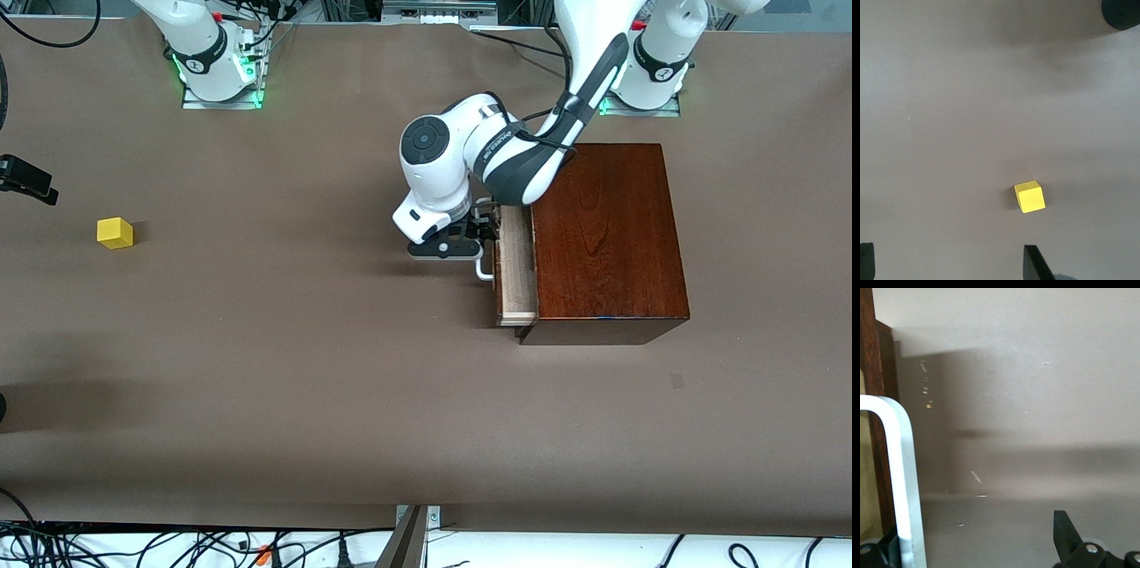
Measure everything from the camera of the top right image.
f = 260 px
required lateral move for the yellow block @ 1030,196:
right
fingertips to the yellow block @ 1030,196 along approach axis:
36.4 centimetres
